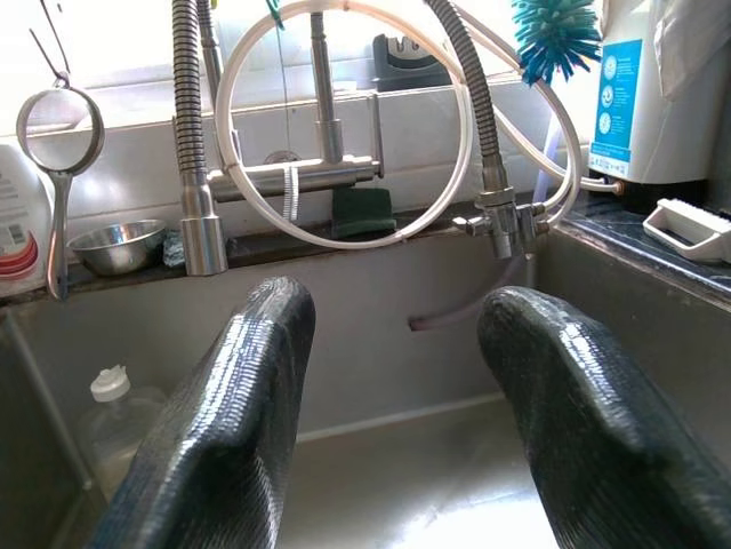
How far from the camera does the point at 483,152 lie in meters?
0.34

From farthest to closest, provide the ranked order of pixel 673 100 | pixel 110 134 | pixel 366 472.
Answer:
pixel 366 472 → pixel 110 134 → pixel 673 100

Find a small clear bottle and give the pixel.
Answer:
(110, 423)

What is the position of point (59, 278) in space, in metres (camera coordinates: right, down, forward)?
(-0.288, 0.007, 0.419)

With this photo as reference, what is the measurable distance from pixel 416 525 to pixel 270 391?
42.5cm

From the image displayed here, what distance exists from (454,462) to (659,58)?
41.7 cm

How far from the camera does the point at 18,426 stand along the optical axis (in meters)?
0.41

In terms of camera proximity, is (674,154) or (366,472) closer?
(674,154)

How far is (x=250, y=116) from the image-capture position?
0.45m

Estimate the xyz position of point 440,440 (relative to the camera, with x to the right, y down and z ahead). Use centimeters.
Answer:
(7.9, 19.1, 51.4)

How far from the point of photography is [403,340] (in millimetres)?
509

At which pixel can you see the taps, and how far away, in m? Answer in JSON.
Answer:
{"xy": [331, 173], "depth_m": 0.442}

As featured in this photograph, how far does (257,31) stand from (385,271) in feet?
0.82

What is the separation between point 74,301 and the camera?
427 millimetres

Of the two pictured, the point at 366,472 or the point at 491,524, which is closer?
the point at 491,524

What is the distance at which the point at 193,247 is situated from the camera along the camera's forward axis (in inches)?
10.17

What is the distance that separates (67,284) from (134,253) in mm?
67

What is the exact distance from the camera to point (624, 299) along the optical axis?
364 millimetres

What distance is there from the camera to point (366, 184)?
50.1 centimetres
